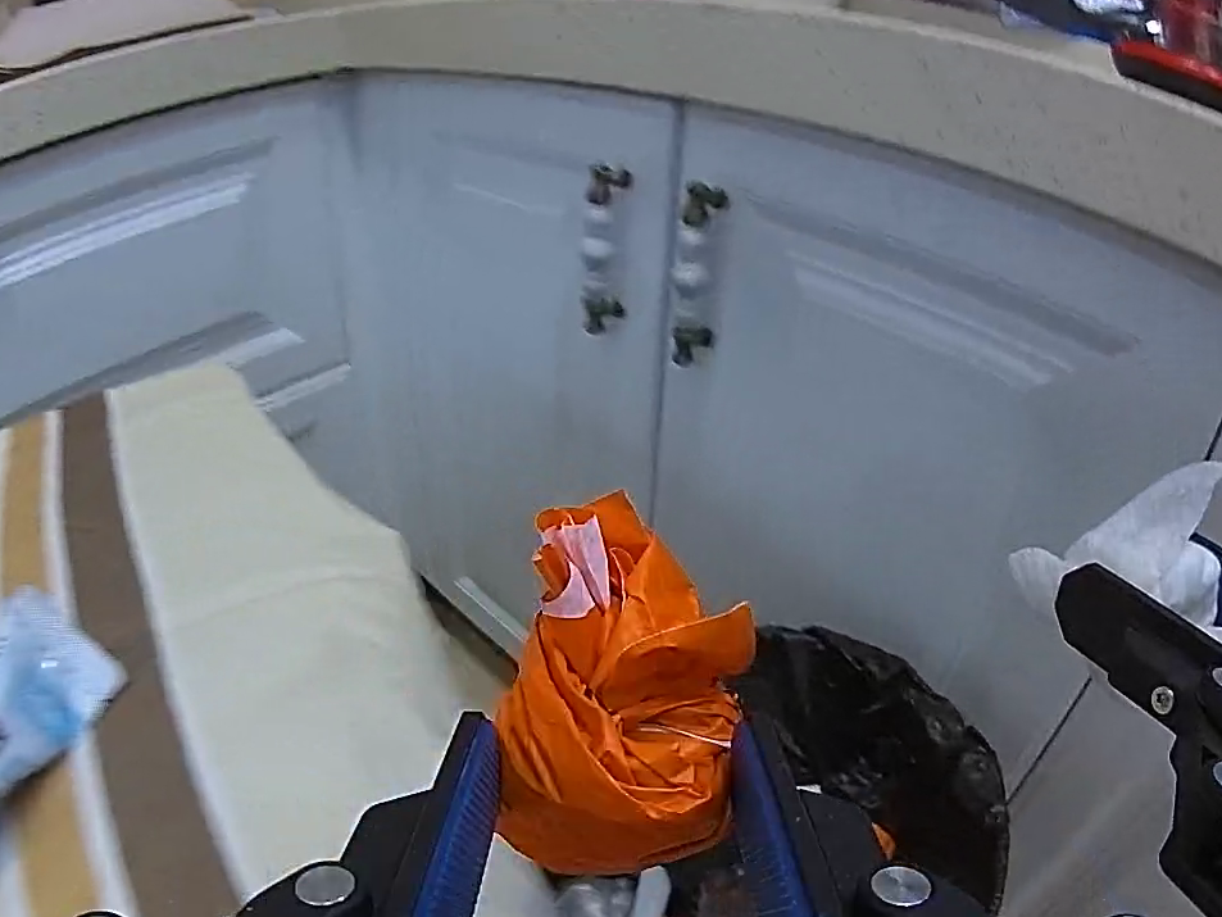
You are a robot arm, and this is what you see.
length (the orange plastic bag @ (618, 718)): 2 inches
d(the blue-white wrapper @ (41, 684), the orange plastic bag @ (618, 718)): 7 inches
